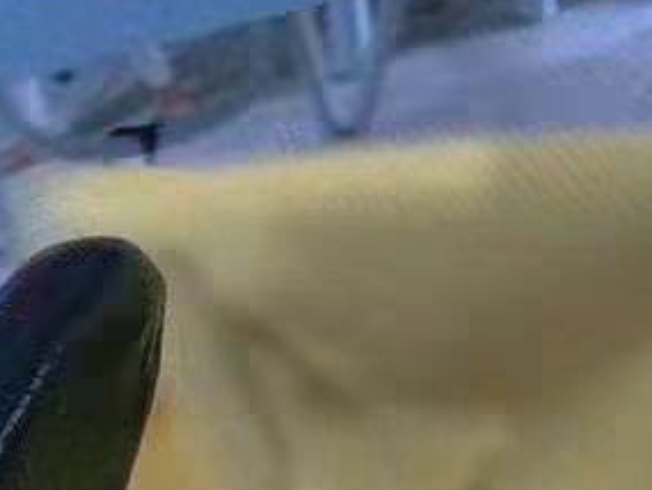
the spot at pixel (142, 335) observed depth - 10 cm
the spot at pixel (314, 97) farther than the spot at pixel (101, 296) by - 87 cm
the spot at pixel (60, 385) distance from viewpoint - 8 cm
3D distance between the spot at pixel (142, 335) and the spot at pixel (101, 296) - 1 cm
depth at the spot at pixel (92, 335) - 8 cm
measured depth of the spot at pixel (101, 328) - 8 cm
distance from the spot at pixel (101, 328) to the spot at pixel (60, 385) - 1 cm
